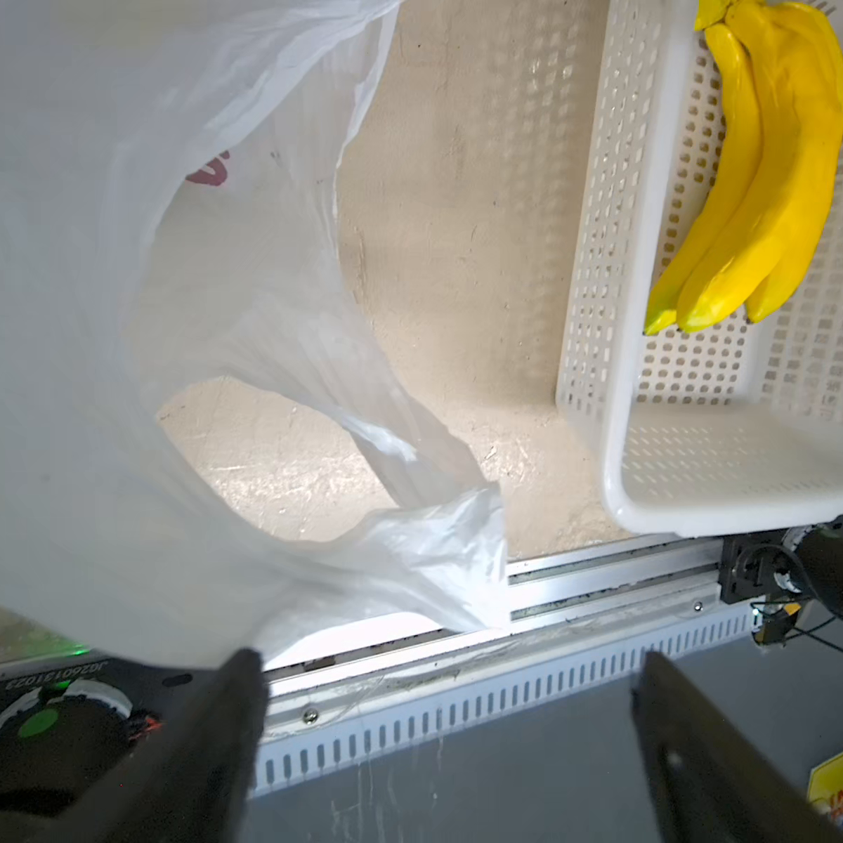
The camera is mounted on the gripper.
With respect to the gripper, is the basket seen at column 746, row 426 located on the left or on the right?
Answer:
The answer is right.
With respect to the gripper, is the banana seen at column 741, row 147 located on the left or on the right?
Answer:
The answer is right.
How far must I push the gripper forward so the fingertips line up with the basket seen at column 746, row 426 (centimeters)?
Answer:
26.9 cm along the approach axis.
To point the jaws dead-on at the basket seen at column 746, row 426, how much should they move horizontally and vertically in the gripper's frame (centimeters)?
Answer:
It's 23.5 cm to the right and 9.4 cm down.
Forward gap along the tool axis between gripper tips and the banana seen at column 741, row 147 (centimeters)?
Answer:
Around 29.3 cm to go.
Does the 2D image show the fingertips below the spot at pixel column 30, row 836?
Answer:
No.
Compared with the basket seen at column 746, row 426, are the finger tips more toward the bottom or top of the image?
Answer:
The finger tips are nearer the bottom of the image than the basket seen at column 746, row 426.
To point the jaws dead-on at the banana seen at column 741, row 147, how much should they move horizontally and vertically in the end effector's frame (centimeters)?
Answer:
In the tool frame, pointing the fingers straight at the banana seen at column 741, row 147 calls for a shift of 19.3 cm to the right and 9.2 cm up.
